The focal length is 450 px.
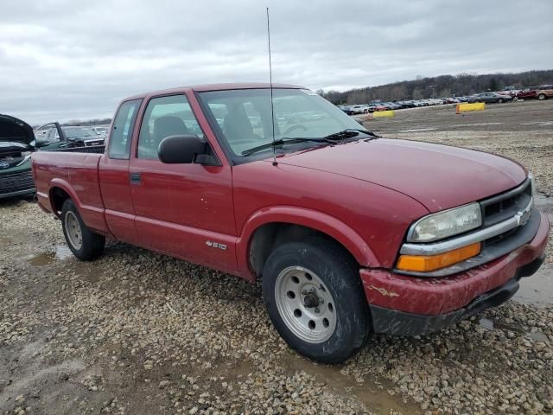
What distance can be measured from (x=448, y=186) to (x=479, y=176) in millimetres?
325

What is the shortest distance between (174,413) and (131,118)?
9.22ft

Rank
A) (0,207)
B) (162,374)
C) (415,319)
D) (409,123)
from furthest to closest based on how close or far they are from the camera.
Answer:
(409,123), (0,207), (162,374), (415,319)

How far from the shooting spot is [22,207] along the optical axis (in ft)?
31.0

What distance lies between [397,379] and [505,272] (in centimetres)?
91

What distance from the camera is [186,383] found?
2895mm

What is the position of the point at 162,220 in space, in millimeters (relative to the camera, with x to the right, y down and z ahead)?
(-985, 109, 3908)

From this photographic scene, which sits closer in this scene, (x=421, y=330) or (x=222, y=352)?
(x=421, y=330)

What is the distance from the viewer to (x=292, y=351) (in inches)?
124

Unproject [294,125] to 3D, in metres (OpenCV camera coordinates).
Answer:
(0.15, -0.68, 3.76)

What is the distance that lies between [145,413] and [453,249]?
1990 millimetres

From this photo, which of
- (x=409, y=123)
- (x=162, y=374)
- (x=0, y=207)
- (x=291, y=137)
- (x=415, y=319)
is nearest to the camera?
(x=415, y=319)

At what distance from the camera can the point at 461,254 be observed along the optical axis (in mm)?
2467

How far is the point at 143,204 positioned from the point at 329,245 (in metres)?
2.01

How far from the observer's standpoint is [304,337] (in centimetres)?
304

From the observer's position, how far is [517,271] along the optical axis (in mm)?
2764

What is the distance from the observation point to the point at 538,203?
644 centimetres

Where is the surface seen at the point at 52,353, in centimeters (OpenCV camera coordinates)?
(-169, 110, 341)

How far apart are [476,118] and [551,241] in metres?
28.3

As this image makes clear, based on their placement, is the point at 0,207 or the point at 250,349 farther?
the point at 0,207

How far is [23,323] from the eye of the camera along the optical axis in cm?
395

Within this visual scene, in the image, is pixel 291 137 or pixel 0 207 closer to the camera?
pixel 291 137

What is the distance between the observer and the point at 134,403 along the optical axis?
9.01 ft
